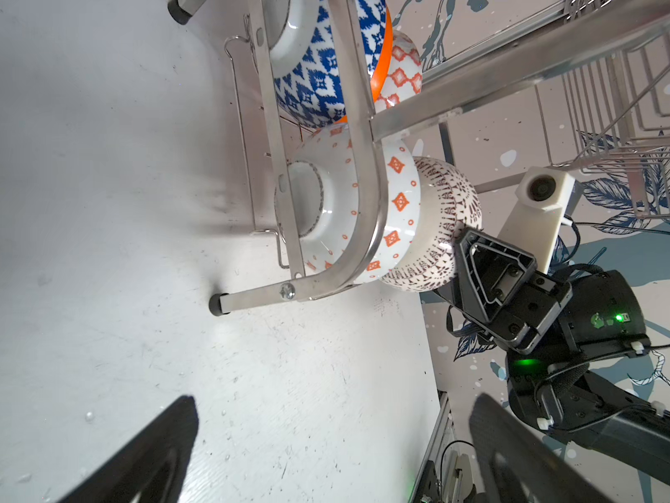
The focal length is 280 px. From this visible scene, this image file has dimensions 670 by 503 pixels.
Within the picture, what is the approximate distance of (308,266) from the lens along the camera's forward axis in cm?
19.1

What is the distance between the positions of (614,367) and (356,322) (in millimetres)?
555

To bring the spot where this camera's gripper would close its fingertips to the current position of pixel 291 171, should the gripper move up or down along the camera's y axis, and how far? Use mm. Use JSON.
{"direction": "up", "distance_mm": 97}

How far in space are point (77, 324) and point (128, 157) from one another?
99mm

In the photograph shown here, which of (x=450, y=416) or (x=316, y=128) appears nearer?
(x=316, y=128)

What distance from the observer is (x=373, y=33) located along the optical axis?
189 millimetres

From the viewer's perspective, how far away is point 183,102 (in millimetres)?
221

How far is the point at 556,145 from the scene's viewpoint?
0.580 metres

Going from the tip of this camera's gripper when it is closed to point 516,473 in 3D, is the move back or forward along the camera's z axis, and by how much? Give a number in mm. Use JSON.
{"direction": "back", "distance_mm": 21}

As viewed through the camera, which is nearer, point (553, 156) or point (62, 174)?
point (62, 174)

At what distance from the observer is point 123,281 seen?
0.555 feet

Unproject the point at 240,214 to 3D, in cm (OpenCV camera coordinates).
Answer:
(-8.5, -3.1, 25.4)

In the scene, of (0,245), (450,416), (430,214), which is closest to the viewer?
(0,245)

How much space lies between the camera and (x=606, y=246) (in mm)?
552

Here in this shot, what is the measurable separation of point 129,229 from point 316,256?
0.119 meters

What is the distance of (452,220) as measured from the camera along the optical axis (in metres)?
0.207

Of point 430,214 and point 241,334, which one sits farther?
point 241,334

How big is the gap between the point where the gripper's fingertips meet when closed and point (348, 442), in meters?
0.294

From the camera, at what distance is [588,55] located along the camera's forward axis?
0.318 feet

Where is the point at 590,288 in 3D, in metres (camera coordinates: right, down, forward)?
(0.240, 0.032, 0.269)

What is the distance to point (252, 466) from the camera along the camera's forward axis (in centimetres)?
22.5

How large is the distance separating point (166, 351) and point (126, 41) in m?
0.200

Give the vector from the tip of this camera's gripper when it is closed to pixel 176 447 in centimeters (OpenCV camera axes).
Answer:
(-4.5, 0.5, -1.1)

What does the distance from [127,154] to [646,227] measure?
78.2 centimetres

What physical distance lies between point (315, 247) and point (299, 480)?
0.710 feet

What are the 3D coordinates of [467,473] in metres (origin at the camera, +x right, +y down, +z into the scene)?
(0.295, 0.458, 0.639)

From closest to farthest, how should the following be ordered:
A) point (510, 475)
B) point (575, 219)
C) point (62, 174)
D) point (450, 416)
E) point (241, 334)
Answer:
point (510, 475), point (62, 174), point (241, 334), point (575, 219), point (450, 416)
